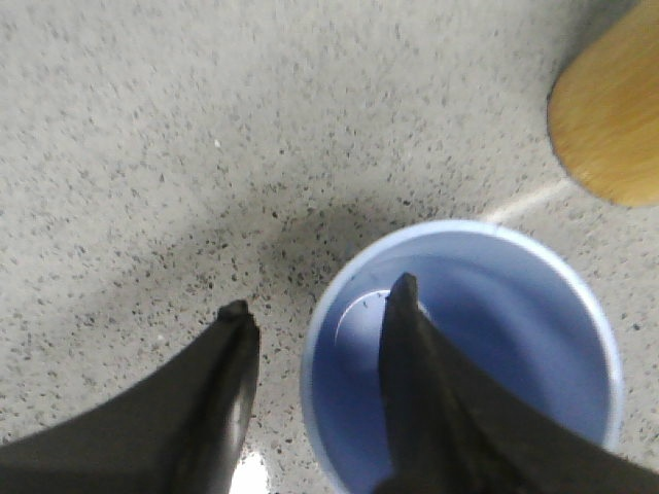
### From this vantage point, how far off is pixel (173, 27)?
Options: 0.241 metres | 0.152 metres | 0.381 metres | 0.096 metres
0.241 metres

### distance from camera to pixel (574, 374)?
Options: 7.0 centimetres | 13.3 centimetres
13.3 centimetres

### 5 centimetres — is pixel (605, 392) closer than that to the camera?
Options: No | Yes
No

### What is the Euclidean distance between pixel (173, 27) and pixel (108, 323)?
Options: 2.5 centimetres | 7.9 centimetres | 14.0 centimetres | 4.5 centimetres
14.0 centimetres

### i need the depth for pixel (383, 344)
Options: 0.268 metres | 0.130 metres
0.130 metres

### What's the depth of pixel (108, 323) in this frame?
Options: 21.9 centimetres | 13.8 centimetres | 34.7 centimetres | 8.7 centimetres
21.9 centimetres

